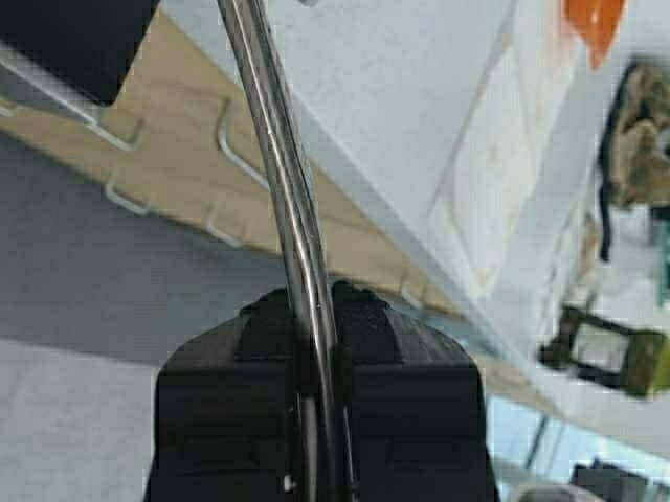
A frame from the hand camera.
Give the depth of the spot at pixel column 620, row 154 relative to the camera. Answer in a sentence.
The camera is separated from the spot at pixel column 620, row 154 by 129.4 cm.
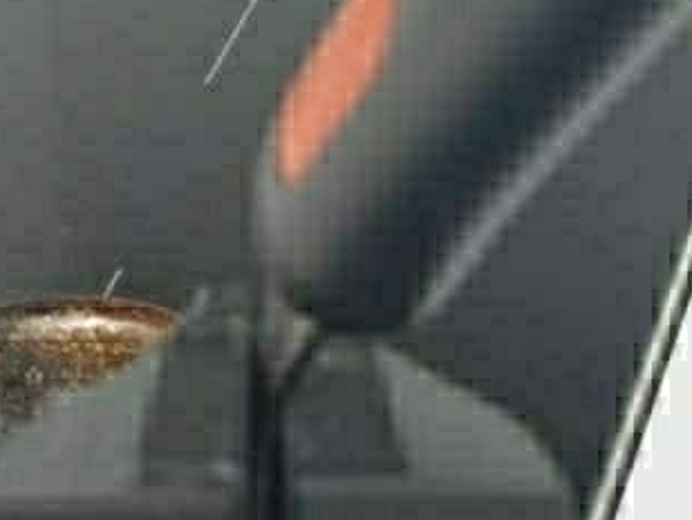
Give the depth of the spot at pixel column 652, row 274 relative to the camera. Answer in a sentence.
The camera is separated from the spot at pixel column 652, row 274 by 39.0 cm.
